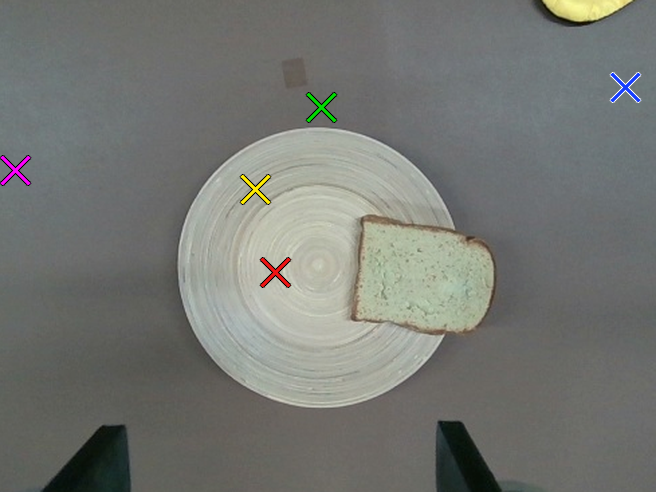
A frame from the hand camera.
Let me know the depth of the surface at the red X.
Around 58.4 centimeters.
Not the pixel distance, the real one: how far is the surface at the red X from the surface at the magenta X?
Around 31.6 centimeters.
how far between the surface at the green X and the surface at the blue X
Around 32.6 centimeters.
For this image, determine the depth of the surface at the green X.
Around 56.6 centimeters.
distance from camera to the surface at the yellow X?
Around 56.0 centimeters.
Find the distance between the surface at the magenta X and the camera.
Around 57.4 centimeters.
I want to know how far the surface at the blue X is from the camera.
Around 55.4 centimeters.
